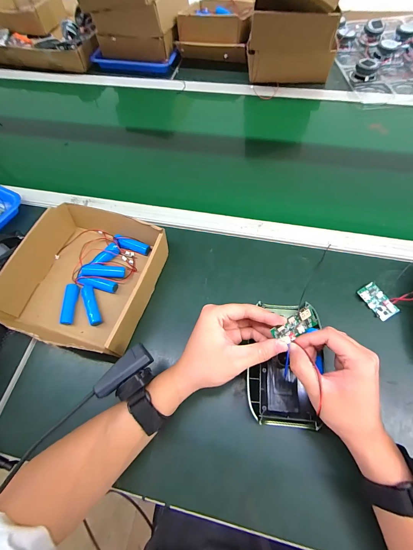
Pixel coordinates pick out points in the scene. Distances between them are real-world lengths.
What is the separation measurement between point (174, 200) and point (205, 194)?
0.143 metres

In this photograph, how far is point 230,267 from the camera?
17.87 inches

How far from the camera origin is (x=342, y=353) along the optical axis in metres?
0.279

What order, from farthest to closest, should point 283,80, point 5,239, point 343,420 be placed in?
point 283,80 → point 5,239 → point 343,420

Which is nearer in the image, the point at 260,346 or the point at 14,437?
the point at 260,346

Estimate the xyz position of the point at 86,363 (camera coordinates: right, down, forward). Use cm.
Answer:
(-17.9, 13.3, 39.3)

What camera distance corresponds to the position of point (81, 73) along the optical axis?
2.463ft

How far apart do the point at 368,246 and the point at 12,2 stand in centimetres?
146.3

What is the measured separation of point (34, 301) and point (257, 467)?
0.426 meters

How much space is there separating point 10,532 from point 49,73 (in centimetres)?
104.9

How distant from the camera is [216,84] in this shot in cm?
69.6

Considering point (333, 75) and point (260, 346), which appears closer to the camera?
point (260, 346)

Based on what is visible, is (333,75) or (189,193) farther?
(189,193)

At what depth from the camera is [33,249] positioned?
43.5 cm

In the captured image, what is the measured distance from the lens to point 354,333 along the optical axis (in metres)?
0.396

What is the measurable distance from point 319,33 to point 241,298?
0.626 meters

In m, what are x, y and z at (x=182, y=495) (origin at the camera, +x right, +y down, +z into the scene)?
(-0.029, 0.268, 0.318)

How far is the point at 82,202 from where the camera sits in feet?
1.748

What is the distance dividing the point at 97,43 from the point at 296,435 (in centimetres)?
104.2

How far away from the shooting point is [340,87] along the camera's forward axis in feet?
2.231

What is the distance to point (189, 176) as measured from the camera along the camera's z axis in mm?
1061

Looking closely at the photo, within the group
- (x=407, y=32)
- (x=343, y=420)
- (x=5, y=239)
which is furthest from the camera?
(x=407, y=32)

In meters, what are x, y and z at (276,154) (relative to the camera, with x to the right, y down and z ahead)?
(0.284, -0.489, 1.067)
